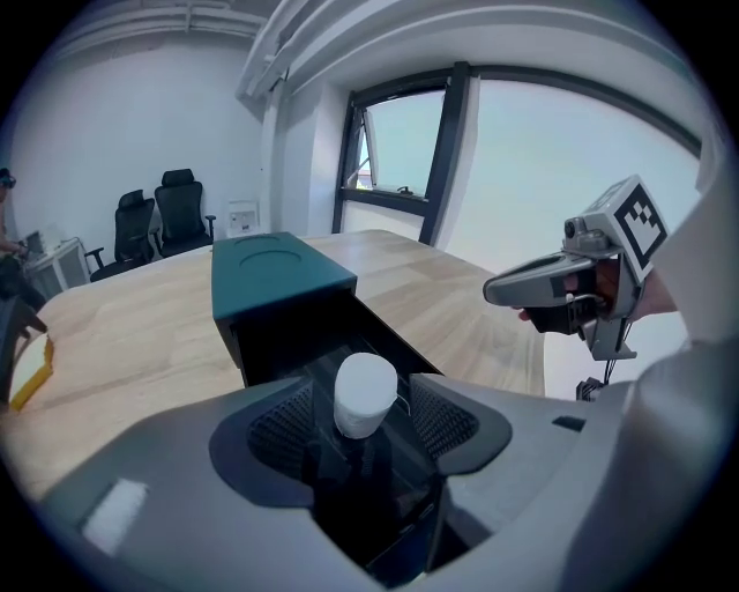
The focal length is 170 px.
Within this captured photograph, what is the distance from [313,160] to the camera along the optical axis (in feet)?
3.733

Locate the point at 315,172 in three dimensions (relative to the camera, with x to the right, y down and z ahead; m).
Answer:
(-0.431, -0.976, 1.210)

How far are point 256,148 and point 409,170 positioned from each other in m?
1.846

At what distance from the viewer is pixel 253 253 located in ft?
0.736

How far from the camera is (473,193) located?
79.4 cm

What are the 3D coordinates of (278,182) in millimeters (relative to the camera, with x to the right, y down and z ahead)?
(-1072, -1326, 1726)

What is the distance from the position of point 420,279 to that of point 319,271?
0.270 m

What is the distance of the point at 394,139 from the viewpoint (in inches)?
43.85

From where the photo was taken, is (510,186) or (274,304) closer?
(274,304)

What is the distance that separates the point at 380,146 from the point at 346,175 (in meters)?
0.391

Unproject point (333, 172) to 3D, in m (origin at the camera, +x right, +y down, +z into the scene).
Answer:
(-0.311, -1.042, 1.310)

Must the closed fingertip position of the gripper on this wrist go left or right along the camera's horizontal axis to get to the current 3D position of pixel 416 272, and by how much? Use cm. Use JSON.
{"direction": "right", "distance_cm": 11.1}

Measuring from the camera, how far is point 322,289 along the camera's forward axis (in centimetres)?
17.7

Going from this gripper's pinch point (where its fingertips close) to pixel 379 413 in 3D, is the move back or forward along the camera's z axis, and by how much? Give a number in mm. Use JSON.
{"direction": "back", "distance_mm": 22}

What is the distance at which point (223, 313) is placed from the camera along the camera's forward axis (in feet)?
0.380

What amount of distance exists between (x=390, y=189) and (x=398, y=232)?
0.575 meters

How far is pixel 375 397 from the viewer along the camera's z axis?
0.090 metres

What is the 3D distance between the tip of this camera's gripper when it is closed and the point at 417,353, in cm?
4.4

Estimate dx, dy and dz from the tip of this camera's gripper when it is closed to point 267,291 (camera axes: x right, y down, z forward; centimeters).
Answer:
(-10.4, -5.5, 4.1)

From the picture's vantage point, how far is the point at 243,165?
1.502 meters

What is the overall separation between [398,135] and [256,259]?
1.501 meters

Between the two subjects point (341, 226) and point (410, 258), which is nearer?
point (410, 258)

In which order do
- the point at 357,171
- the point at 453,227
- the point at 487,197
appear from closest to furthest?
1. the point at 487,197
2. the point at 453,227
3. the point at 357,171

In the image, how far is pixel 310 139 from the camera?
108.8 cm

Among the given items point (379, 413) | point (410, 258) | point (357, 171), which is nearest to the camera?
point (379, 413)

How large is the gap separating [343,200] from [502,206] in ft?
4.207

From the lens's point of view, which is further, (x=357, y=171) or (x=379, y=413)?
(x=357, y=171)
